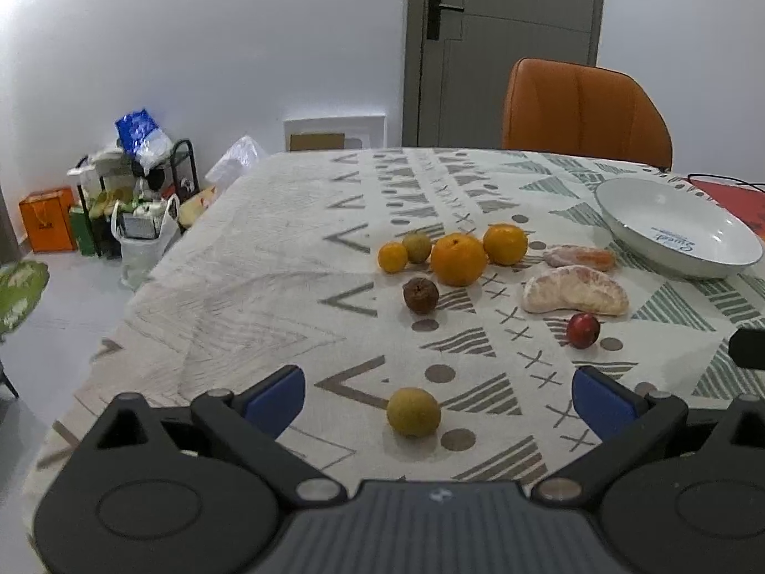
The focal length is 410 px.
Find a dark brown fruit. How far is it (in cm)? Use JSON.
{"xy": [420, 296], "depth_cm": 28.4}
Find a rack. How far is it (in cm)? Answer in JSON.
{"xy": [133, 189], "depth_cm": 153.0}
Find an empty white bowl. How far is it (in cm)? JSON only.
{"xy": [679, 228], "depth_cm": 43.9}
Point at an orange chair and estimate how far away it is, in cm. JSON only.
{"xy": [585, 115], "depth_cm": 90.4}
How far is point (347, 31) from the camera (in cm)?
149.1
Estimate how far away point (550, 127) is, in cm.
86.1
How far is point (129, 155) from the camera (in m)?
1.37
